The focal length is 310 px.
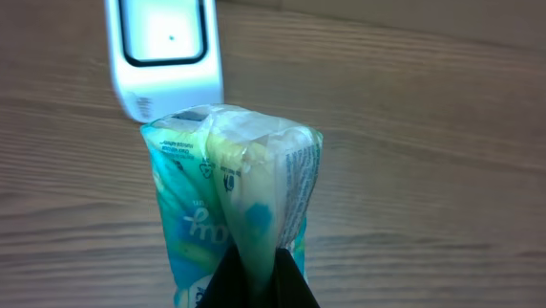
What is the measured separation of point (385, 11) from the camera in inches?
14.97

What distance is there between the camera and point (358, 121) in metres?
0.333

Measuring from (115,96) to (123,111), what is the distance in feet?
0.066

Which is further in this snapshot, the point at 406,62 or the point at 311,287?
the point at 406,62

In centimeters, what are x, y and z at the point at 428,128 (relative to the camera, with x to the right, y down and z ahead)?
(16.9, -2.8, 33.9)

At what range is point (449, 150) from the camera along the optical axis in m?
0.333

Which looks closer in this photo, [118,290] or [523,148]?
[118,290]

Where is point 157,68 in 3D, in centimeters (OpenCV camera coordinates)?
(-9.6, -7.1, 25.5)

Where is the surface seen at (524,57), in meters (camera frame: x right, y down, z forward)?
(0.317, -0.121, 0.391)

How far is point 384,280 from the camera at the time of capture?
280 millimetres

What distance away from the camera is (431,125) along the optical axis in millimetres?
341

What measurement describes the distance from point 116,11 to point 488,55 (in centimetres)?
42.0

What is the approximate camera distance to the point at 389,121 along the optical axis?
0.337 meters

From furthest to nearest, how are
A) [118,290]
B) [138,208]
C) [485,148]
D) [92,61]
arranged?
[485,148] > [92,61] > [138,208] > [118,290]

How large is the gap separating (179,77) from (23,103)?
170 millimetres

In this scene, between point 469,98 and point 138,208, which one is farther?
point 469,98

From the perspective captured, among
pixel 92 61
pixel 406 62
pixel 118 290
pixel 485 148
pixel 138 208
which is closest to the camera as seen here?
pixel 118 290

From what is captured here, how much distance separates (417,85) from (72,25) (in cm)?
39.2

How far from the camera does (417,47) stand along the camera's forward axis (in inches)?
14.85

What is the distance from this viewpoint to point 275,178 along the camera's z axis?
3.13 inches

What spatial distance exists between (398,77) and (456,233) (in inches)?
7.03

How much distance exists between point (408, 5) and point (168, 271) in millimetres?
408

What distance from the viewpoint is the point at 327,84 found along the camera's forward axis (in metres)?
0.344
